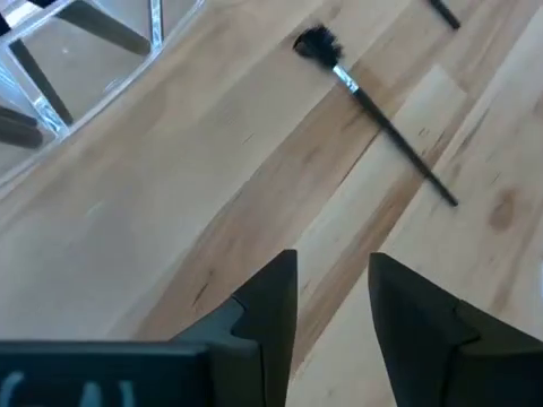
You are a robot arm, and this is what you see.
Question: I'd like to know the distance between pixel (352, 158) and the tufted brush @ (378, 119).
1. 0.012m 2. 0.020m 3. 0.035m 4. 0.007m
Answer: 3

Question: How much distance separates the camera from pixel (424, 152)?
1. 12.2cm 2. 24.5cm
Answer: 2

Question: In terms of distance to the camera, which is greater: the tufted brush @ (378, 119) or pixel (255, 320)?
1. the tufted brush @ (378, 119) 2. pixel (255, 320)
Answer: 1

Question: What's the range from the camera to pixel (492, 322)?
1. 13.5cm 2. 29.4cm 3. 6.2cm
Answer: 3

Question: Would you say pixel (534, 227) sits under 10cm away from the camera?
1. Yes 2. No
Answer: 2

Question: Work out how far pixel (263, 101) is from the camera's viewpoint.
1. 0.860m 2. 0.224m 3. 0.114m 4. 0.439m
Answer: 2

